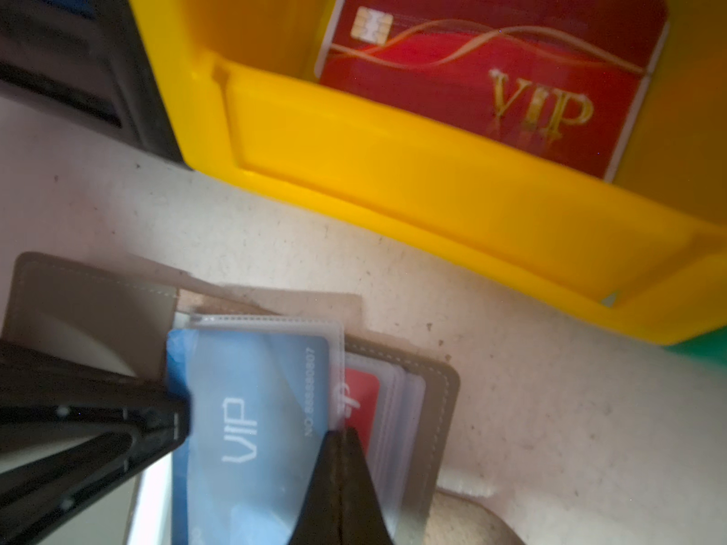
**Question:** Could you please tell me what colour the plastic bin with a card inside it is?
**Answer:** The bin is yellow.

**Question:** What distance is the spot at pixel column 622, row 502 from the camera at? Reply in plain English.
**Answer:** The spot at pixel column 622, row 502 sits 10.4 centimeters from the camera.

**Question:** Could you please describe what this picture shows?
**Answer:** A black gripper is at an open card holder with a blue VIP card in a clear sleeve, on a pale speckled surface beside a yellow bin that holds a red VIP card.

**Question:** Need to know the nearer one: the card holder at column 87, row 302 or the yellow bin at column 393, row 188. Reply in plain English.
**Answer:** Of the two, the card holder at column 87, row 302 and the yellow bin at column 393, row 188, the one nearest the camera is the yellow bin.

**Question:** Along the viewing direction, how far away is the red card at column 360, row 392? Reply in plain English.
**Answer:** In camera coordinates, the red card at column 360, row 392 has a depth of 9.9 centimeters.

